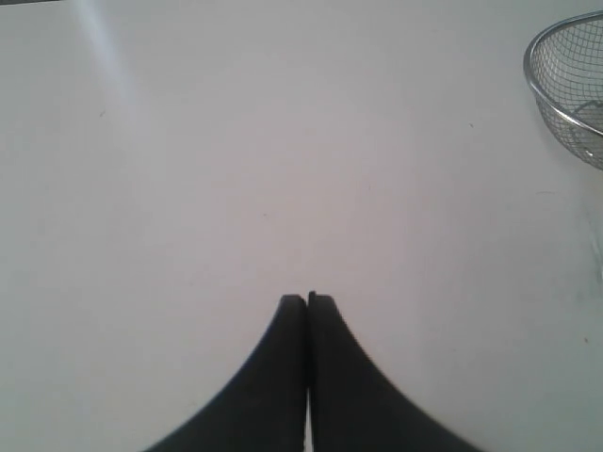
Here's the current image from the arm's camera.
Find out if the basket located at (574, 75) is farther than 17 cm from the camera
yes

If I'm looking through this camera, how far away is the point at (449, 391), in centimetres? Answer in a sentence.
The point at (449, 391) lies at roughly 26.0 cm from the camera.

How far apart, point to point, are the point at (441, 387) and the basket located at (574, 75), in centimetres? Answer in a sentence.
Going straight from the point at (441, 387) to the basket located at (574, 75) covers 32.2 cm.

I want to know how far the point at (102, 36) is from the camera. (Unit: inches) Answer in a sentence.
Measured from the camera, the point at (102, 36) is 23.9 in away.

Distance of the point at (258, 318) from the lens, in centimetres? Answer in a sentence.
The point at (258, 318) sits 29.9 cm from the camera.

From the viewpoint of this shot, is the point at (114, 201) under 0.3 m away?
no

